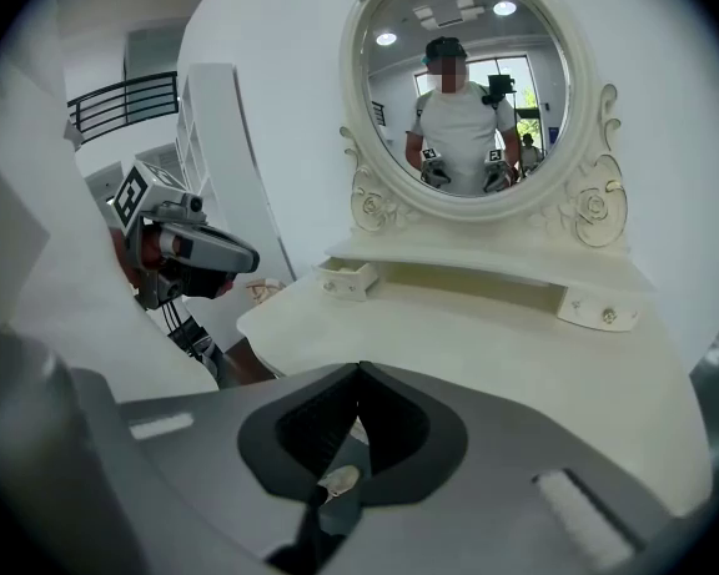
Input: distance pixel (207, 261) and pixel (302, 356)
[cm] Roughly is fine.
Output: I'd say 26 centimetres.
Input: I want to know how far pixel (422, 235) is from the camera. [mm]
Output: Looks like 468 millimetres.
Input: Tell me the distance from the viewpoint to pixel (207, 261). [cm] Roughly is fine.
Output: It's 15 centimetres away.
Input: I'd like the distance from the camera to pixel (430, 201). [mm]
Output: Somewhere near 399 millimetres.
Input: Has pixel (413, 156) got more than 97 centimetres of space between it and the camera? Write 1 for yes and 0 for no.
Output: 0
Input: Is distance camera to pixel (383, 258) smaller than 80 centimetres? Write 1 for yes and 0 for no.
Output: 1
